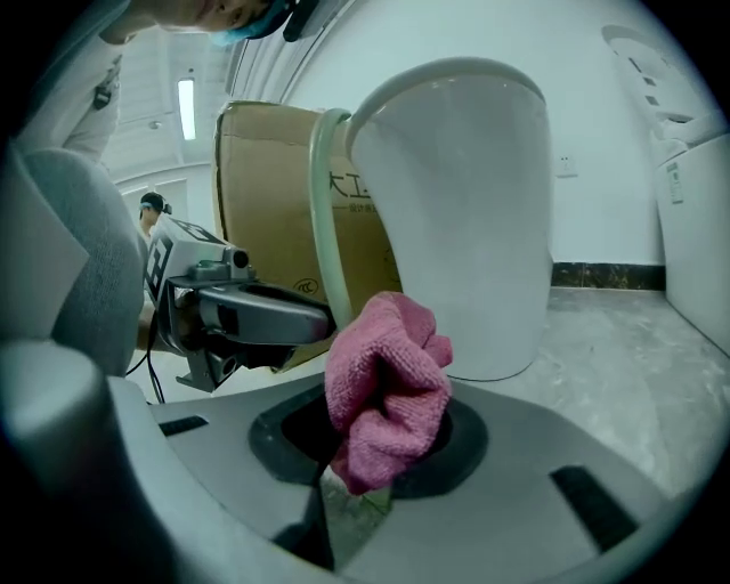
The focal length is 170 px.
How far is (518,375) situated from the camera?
0.21m

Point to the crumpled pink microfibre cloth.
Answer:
(383, 389)

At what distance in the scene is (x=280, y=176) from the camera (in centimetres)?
32.4

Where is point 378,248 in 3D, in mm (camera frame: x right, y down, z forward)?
(30, -126, 526)

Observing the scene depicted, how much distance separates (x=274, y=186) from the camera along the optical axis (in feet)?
1.05

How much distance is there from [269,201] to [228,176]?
10.3 cm

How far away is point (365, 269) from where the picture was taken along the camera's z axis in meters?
0.50

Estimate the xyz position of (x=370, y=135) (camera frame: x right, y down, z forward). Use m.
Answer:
(0.002, -0.211, 0.191)

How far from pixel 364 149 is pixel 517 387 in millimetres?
431

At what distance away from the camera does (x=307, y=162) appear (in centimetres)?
36.0

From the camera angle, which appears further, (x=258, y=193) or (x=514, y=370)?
(x=258, y=193)

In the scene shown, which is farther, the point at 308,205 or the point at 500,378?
the point at 308,205

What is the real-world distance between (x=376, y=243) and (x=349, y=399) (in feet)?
1.63

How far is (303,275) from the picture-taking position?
15.04 inches

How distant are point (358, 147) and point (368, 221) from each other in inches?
10.99

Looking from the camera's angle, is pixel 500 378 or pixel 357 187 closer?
pixel 500 378

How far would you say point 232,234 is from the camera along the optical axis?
0.912 ft

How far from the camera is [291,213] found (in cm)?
35.2
